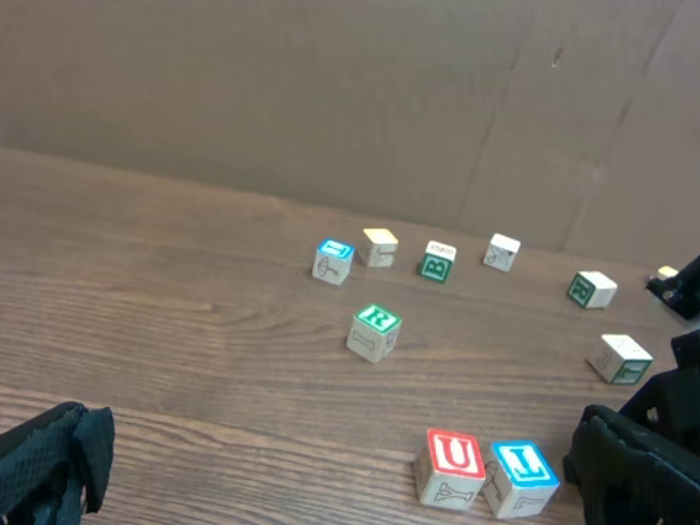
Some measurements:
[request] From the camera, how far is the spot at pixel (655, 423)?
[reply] 0.248m
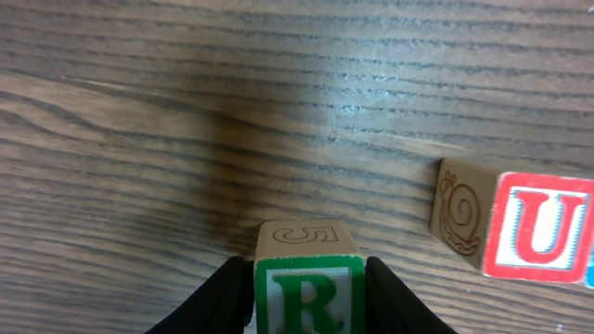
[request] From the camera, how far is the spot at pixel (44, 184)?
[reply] 0.103m
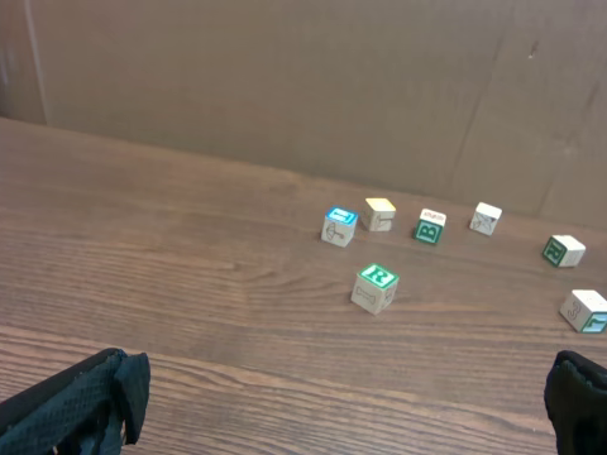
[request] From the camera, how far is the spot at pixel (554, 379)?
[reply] 0.088m
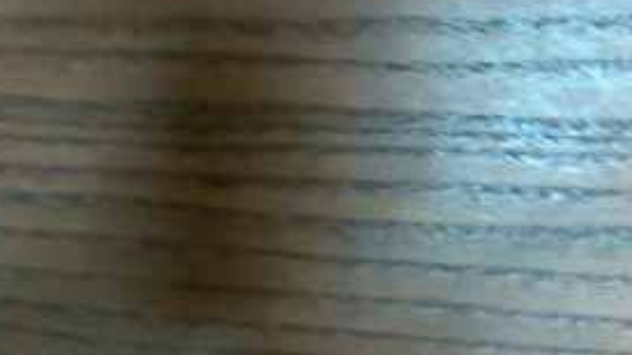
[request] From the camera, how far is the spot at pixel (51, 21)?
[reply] 0.109m
